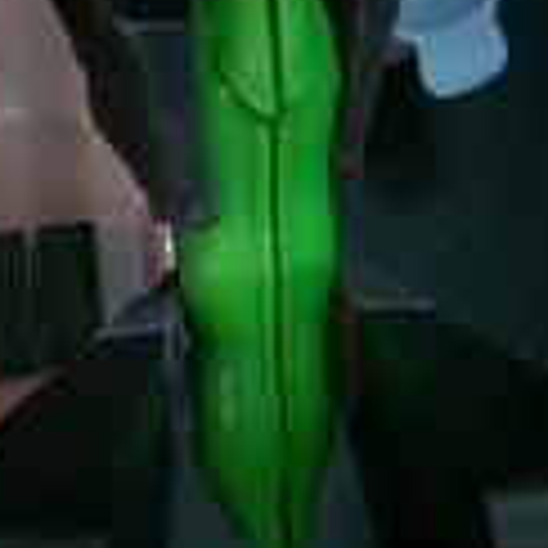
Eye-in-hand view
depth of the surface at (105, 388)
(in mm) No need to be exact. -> 96mm
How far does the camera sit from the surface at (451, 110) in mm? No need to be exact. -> 323mm
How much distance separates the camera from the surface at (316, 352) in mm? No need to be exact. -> 126mm
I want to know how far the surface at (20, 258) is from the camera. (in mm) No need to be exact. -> 240mm
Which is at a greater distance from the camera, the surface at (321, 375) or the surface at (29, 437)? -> the surface at (321, 375)
